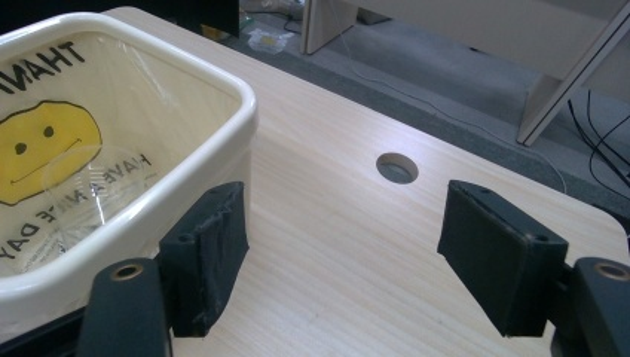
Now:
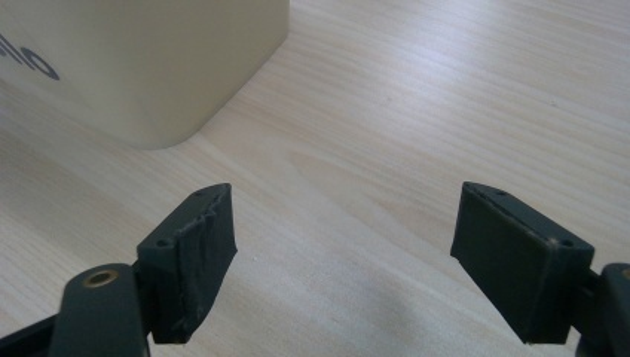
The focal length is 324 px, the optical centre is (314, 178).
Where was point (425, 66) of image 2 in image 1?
[349, 278]
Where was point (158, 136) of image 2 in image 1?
out of view
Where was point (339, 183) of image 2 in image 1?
out of view
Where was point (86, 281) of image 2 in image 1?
on the gripper
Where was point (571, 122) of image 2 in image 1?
[451, 339]
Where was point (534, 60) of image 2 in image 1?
[433, 272]
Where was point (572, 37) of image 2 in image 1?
hidden
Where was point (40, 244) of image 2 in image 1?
out of view
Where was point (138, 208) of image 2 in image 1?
out of view
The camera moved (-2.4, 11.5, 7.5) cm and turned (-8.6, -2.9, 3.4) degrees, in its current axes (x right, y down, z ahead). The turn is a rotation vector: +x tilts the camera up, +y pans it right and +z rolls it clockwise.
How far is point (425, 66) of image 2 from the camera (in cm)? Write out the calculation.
Match in image 1: (349, 278)
Lens distortion: small
Without the rotation = (349, 278) rotated by (8.6, 2.9, -3.4) degrees = (369, 225)
Shift in y = 225 − 66 = 159 px
Pixels from centre = 225 − 178 = 47 px
Depth = (focal length × move down − pixels from centre × move ahead) / shift = (324 × 11.5 − 47 × 7.5) / 159 = (3726 − 352.5) / 159 = 3373.5 / 159 = 21.2 cm
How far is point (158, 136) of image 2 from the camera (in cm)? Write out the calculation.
Match in image 1: out of view, so can't triangulate
Depth ≈ 16.0 cm
